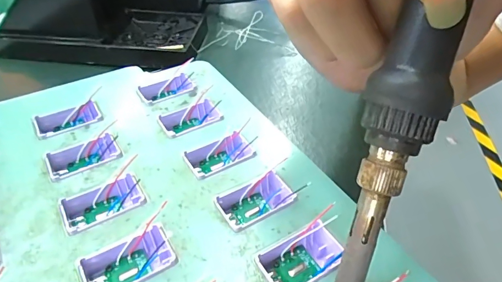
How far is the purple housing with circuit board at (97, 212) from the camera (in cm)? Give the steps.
Edges: (61, 219), (141, 187)
True size ≈ 3.7 cm
Size in the image = sqrt((141 - 61)^2 + (219 - 187)^2) = 86 px
Focal length ≈ 370 px
Distance = focal length * true size / size in the image = 370 * 3.7 / 86 = 15.9 cm
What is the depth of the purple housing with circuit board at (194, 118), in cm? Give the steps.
Edges: (162, 128), (218, 108)
True size ≈ 3.2 cm
Size in the image = sqrt((218 - 162)^2 + (128 - 108)^2) = 59 px
Distance = focal length * true size / size in the image = 370 * 3.2 / 59 = 20.1 cm
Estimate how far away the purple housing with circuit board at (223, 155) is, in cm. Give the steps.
Edges: (189, 167), (248, 142)
True size ≈ 3.1 cm
Size in the image = sqrt((248 - 189)^2 + (167 - 142)^2) = 64 px
Distance = focal length * true size / size in the image = 370 * 3.1 / 64 = 17.9 cm
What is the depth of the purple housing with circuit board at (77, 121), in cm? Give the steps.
Edges: (35, 128), (100, 111)
True size ≈ 3.6 cm
Size in the image = sqrt((100 - 35)^2 + (128 - 111)^2) = 67 px
Distance = focal length * true size / size in the image = 370 * 3.6 / 67 = 19.9 cm
